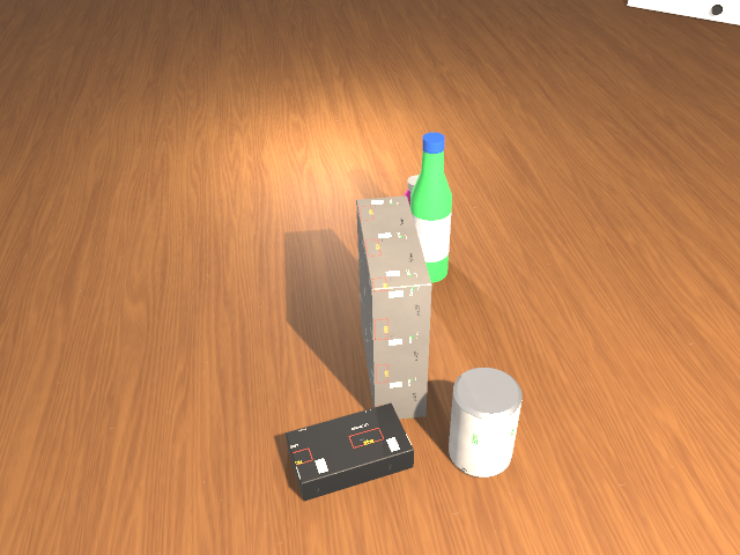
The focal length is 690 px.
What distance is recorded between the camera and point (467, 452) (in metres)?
0.769

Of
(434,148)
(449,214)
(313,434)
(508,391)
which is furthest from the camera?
(449,214)

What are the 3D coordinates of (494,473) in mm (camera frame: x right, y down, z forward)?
(141, 222, 786)

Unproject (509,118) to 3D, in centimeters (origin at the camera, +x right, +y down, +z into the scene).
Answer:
(29.8, -34.0, 148.6)

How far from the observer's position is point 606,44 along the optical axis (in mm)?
1799

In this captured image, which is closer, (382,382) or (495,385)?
(495,385)

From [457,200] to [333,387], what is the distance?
48.5 cm

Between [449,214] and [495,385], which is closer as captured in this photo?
[495,385]

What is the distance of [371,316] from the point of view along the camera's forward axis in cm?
76.0

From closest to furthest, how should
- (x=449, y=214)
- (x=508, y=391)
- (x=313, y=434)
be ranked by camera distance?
(x=508, y=391), (x=313, y=434), (x=449, y=214)

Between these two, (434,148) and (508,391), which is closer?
(508,391)

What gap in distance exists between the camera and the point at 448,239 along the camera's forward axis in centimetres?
103.2

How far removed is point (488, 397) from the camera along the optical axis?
0.742 m

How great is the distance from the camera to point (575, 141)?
55.15 inches

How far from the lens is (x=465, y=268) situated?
1.090 m

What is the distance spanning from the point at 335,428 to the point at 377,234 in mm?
231

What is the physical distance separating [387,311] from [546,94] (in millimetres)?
1019

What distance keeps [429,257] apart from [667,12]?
1.376 meters

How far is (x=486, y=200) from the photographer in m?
1.240

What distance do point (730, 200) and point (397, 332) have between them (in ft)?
2.565

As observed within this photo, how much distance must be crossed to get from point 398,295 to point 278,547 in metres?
0.294

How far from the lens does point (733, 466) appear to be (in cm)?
79.7

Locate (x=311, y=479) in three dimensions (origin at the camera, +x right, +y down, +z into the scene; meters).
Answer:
(-0.063, 0.219, 0.756)
